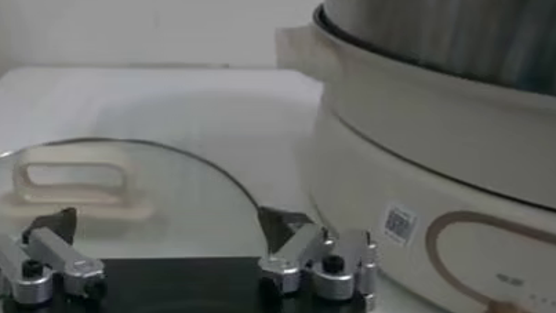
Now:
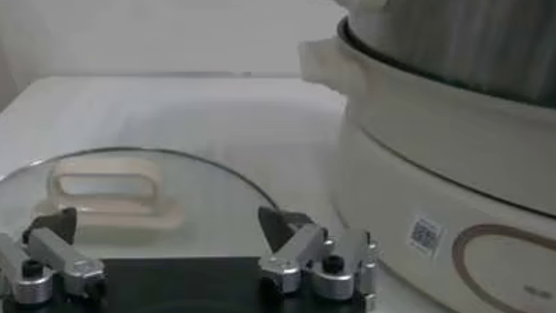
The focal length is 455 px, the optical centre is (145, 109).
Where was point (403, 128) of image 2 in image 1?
[378, 115]
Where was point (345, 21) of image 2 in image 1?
[321, 8]
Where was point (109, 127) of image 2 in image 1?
[83, 117]
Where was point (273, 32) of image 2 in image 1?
[252, 23]
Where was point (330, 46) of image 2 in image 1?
[306, 32]
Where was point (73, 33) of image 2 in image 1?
[48, 22]
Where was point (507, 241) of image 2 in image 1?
[480, 229]
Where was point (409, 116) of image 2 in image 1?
[384, 102]
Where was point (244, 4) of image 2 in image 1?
out of view
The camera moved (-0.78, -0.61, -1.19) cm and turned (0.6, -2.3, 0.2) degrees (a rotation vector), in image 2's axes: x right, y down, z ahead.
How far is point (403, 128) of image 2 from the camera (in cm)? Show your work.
Same point in image 1: (378, 115)
Lens distortion: small
With the camera's turn undone = (378, 115) rotated by (-0.6, 2.3, -0.2) degrees = (402, 119)
Disparity in y = 119 − 128 = -9 px, too small to triangulate
Depth by eye ≈ 27.1 cm
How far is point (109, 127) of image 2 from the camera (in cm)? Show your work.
Same point in image 1: (83, 117)
Lens distortion: small
With the camera's turn undone = (83, 117) rotated by (-0.6, 2.3, -0.2) degrees = (102, 122)
Disparity in x = 102 − 109 = -7 px, too small to triangulate
Depth by eye ≈ 54.3 cm
